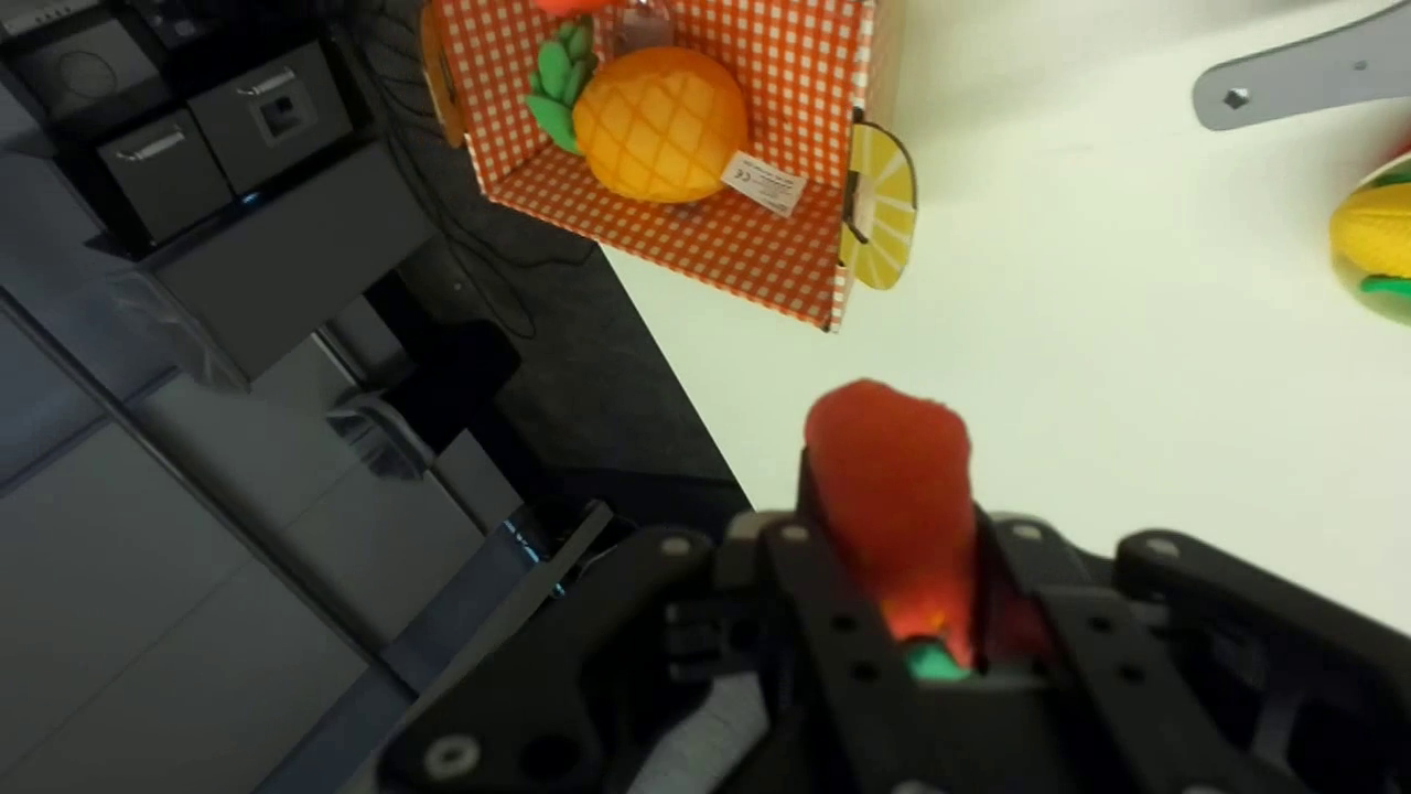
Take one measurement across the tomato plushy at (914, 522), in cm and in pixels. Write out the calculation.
True size: about 2.6 cm
Opposite edges: (828, 528), (975, 518)
Size in pixels = sqrt((975 - 828)^2 + (528 - 518)^2) = 147 px
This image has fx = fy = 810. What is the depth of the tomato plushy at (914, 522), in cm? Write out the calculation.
Distance = focal length * true size / size in pixels = 810 * 2.6 / 147 = 14.3 cm
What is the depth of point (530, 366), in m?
2.715
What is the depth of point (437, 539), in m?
2.857
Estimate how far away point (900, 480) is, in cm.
13.6
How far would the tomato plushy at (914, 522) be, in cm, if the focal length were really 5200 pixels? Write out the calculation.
Distance = focal length * true size / size in pixels = 5200 * 2.6 / 147 = 92.0 cm
